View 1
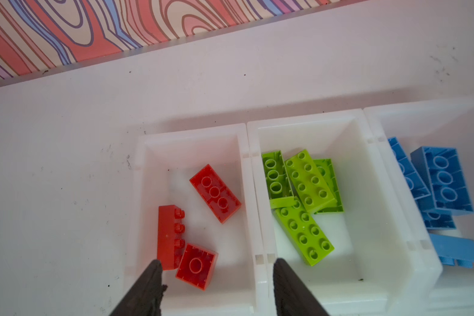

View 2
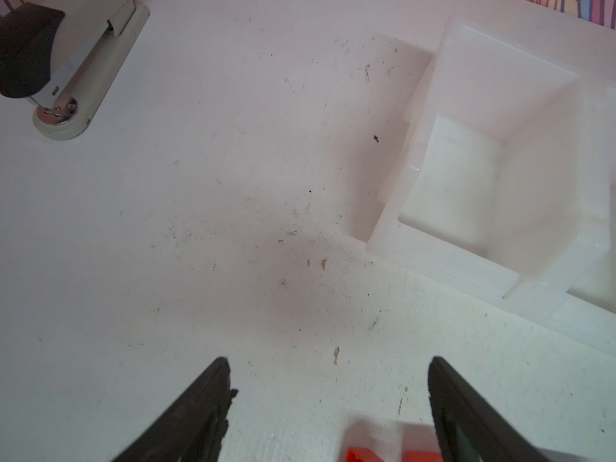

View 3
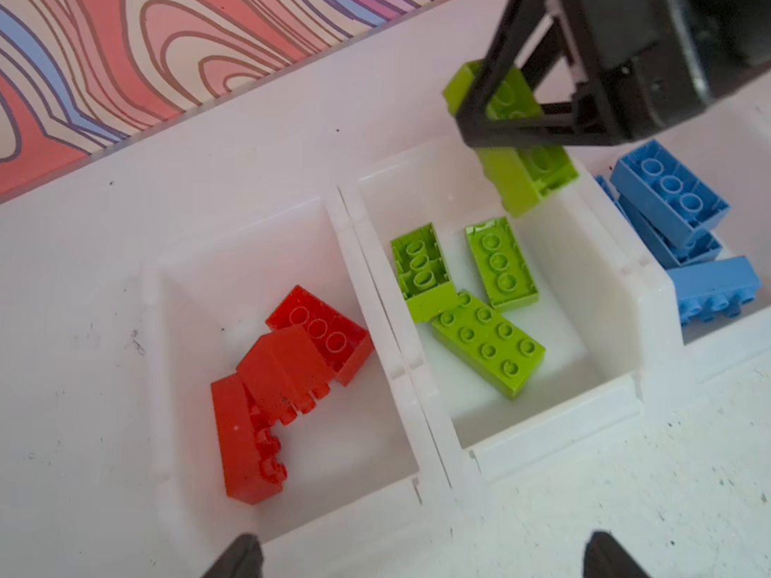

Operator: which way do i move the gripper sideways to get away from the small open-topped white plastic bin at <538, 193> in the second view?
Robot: Left
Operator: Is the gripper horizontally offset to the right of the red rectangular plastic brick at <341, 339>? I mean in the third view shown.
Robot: Yes
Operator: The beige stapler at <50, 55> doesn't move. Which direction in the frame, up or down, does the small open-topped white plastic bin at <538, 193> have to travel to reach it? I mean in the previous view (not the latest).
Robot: Up
